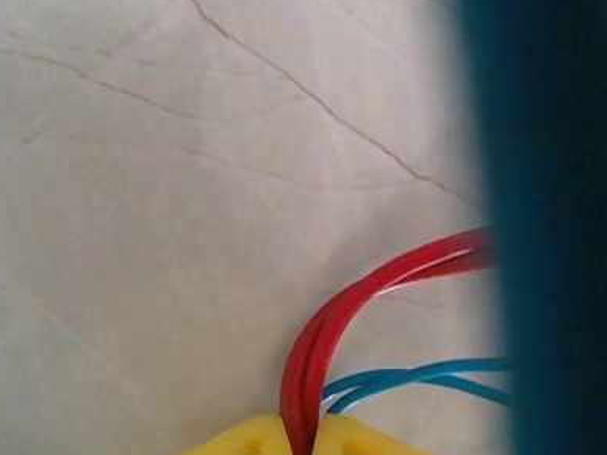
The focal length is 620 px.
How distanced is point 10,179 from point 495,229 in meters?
0.072

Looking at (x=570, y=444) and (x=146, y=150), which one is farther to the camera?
(x=570, y=444)

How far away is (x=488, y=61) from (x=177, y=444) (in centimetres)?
7.4

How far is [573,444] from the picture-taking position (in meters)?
0.112

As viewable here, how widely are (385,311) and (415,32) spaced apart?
0.139 ft

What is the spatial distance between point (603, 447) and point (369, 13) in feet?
0.296

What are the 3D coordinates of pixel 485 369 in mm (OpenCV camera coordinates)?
(31, 24, 104)

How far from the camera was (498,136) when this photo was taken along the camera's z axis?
9.7 cm

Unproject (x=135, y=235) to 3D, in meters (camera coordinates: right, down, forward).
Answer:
(-0.022, 0.001, 0.082)

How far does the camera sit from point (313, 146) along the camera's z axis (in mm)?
87

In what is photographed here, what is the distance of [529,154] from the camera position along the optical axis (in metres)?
0.099

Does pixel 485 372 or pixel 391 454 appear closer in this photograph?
pixel 391 454

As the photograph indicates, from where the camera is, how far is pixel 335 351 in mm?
95

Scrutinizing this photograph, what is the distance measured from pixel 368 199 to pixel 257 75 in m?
0.024

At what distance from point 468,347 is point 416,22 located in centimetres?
5.3

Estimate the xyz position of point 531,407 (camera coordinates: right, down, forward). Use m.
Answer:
(0.040, 0.031, 0.108)

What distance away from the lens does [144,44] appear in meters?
0.078

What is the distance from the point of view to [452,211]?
0.097 meters

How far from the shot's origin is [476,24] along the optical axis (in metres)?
0.092

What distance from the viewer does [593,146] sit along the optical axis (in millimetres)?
103
